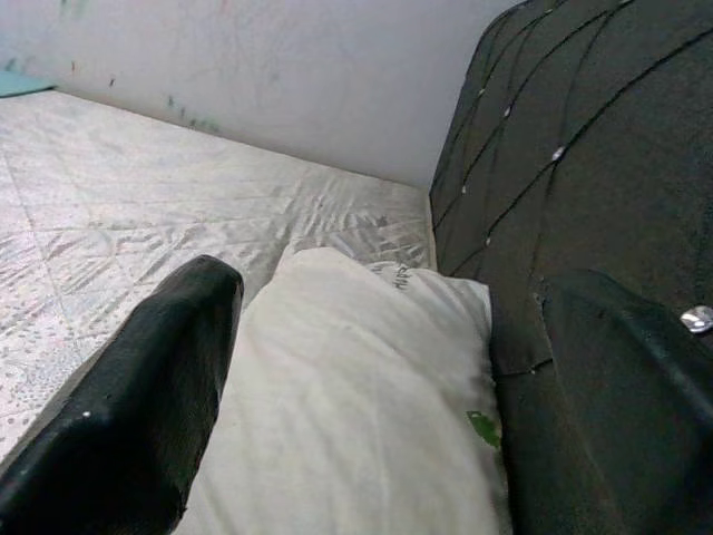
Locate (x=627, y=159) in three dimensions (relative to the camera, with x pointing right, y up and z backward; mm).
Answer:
(228, 88, -384)

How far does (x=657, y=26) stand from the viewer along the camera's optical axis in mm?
411

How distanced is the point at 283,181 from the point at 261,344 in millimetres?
785

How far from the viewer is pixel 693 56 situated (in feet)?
1.136

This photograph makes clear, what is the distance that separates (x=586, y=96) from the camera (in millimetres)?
491

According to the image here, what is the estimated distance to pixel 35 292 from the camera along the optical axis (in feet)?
2.095

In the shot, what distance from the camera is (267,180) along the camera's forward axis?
116.8 centimetres

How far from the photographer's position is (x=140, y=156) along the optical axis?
44.22 inches

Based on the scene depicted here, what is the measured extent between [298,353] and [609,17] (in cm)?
50.9

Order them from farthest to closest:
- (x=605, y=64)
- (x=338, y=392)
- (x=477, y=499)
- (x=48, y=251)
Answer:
(x=48, y=251), (x=605, y=64), (x=338, y=392), (x=477, y=499)

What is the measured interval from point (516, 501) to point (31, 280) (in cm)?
68.8

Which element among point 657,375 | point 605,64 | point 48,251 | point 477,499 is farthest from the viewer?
point 48,251

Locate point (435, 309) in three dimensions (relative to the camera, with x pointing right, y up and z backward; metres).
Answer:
(0.091, -0.053, -0.534)

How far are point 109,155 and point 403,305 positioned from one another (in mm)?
910

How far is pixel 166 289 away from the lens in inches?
3.13

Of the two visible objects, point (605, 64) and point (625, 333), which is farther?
point (605, 64)

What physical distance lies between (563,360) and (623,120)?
39.6 cm

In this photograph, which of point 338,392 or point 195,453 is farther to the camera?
point 338,392

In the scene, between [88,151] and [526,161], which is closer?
[526,161]

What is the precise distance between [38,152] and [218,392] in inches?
46.49

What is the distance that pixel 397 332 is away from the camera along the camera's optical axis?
47.0cm

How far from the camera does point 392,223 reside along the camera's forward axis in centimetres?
110.9

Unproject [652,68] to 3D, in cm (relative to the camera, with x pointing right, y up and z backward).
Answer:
(25.1, 16.7, -38.9)
